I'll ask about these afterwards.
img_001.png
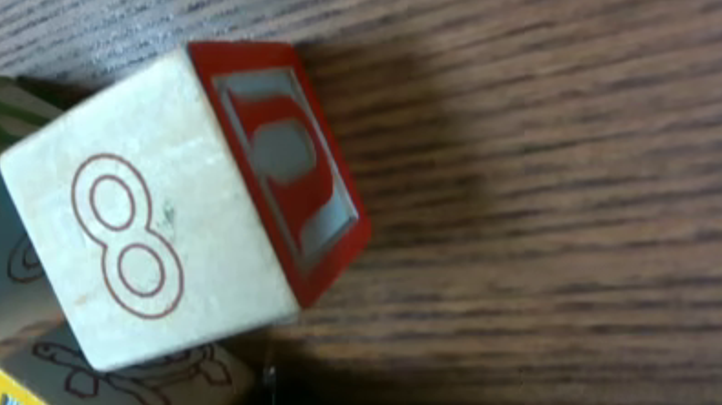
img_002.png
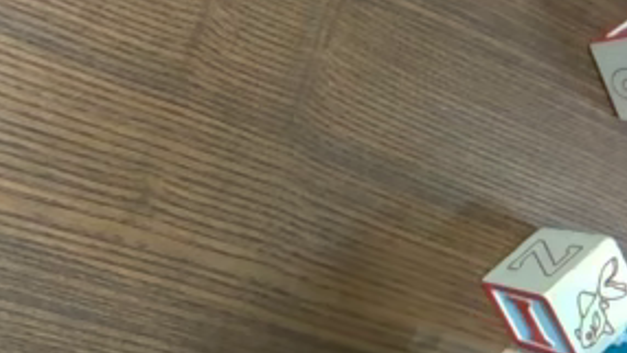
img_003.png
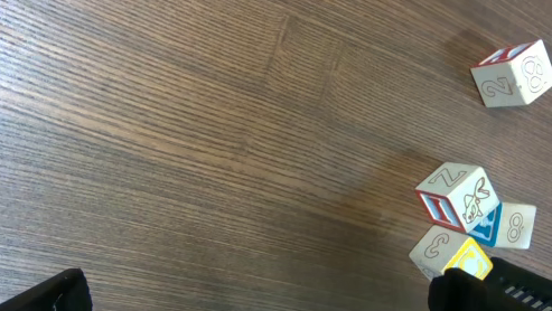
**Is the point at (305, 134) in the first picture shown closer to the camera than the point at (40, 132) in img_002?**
Yes

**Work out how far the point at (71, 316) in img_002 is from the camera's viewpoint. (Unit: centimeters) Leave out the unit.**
18.7

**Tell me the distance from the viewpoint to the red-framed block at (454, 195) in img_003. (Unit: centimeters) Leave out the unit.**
21.3

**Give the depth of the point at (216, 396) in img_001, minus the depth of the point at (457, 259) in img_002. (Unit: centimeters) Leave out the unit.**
-15.8

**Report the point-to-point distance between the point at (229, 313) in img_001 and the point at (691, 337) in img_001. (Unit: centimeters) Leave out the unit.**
5.7

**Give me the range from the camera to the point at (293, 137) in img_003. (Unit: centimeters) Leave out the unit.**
21.0

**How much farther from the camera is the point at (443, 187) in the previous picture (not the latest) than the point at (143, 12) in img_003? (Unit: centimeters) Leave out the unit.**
6.2

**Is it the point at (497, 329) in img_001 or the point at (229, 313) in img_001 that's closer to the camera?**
point at (229, 313) in img_001

